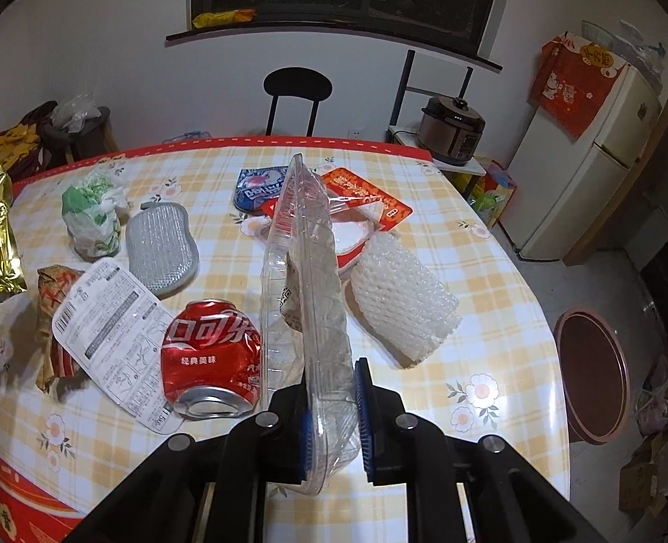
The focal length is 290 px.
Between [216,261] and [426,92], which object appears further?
[426,92]

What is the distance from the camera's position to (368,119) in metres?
1.319

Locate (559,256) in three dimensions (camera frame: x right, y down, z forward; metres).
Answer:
(1.534, -0.133, 1.529)

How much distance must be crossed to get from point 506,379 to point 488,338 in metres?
0.053

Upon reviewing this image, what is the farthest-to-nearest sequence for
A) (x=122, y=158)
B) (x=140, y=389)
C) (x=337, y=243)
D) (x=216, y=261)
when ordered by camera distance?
(x=122, y=158), (x=337, y=243), (x=216, y=261), (x=140, y=389)

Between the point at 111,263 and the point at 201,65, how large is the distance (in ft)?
3.797

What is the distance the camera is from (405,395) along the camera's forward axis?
0.257m

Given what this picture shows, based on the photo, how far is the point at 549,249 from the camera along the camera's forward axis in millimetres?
1429

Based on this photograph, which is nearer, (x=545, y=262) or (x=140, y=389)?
(x=140, y=389)

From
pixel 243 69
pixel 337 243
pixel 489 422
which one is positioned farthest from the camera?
pixel 243 69

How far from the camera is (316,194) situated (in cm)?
14.3

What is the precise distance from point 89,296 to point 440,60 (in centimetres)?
155.7

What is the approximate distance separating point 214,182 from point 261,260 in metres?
0.190

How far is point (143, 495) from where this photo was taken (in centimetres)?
3.9

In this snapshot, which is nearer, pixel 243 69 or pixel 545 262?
pixel 243 69

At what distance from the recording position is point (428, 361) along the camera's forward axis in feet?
0.923

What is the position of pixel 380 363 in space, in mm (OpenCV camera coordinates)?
(46, 91, 277)

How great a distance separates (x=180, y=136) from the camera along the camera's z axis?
3.761 feet

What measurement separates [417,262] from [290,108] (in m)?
1.233

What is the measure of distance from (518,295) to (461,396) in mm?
153

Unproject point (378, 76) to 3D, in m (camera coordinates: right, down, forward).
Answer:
(0.209, -0.923, 1.128)

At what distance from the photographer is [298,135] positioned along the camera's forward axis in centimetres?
132.3

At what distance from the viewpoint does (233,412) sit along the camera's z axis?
0.215 m
